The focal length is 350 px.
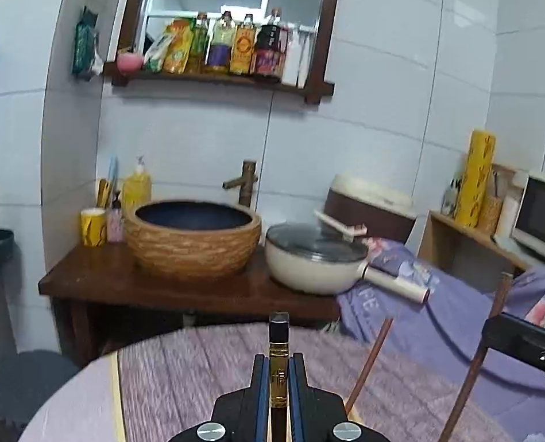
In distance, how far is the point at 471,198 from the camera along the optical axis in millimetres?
1148

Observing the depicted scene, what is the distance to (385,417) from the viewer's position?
0.484 metres

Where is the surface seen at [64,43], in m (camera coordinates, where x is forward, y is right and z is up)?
(0.723, -0.537, 0.488)

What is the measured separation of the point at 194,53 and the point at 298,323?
2.879 ft

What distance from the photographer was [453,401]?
52.4cm

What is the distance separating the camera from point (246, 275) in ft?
3.150

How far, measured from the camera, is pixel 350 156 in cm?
125.1

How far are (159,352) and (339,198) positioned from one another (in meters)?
0.724

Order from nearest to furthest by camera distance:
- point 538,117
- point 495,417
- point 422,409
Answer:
point 422,409
point 495,417
point 538,117

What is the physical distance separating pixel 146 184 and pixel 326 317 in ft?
2.379

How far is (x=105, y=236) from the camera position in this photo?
1068 mm

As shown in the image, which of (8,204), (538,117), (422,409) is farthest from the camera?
(538,117)

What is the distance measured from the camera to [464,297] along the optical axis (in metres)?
0.850

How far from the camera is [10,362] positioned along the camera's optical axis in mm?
756

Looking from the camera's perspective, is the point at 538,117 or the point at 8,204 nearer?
the point at 8,204

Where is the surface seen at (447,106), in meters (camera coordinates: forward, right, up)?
(1.235, 0.683, 0.478)

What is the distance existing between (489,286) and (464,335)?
1.524 ft

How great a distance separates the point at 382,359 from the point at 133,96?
3.598 feet

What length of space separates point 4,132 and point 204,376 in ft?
2.578

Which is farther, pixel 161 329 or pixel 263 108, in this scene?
pixel 263 108

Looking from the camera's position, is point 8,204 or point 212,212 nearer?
point 8,204

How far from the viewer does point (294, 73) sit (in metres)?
1.071

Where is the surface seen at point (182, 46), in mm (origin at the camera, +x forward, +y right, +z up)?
(998, -282, 562)
